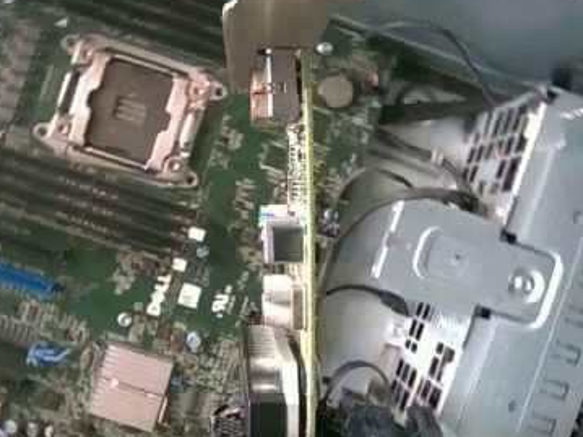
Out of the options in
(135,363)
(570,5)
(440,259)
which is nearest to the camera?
(570,5)

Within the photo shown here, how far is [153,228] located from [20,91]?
113mm

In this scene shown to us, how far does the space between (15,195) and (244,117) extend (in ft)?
0.48

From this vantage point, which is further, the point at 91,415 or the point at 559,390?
the point at 91,415

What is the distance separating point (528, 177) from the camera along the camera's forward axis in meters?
0.33

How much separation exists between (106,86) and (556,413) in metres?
0.30

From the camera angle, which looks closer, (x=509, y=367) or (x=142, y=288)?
(x=509, y=367)

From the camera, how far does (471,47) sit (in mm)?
369

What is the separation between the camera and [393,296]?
0.40m

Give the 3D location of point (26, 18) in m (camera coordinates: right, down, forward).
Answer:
(-0.158, -0.119, 0.375)

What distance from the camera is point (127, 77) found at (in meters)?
0.38

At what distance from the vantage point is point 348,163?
1.301 ft

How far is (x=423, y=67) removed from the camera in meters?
0.41

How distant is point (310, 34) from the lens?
14.7 cm

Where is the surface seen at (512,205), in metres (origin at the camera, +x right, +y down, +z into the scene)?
(0.109, -0.006, 0.325)

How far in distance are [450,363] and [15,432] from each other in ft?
0.84

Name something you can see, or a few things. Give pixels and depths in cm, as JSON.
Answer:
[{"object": "motherboard", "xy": [119, 286], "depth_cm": 38.1}, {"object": "grey drive cage", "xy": [541, 286], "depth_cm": 32.5}, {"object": "bare CPU socket", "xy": [127, 108], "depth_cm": 37.9}, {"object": "gpu", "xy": [281, 384], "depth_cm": 13.7}]

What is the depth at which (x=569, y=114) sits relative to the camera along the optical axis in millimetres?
276
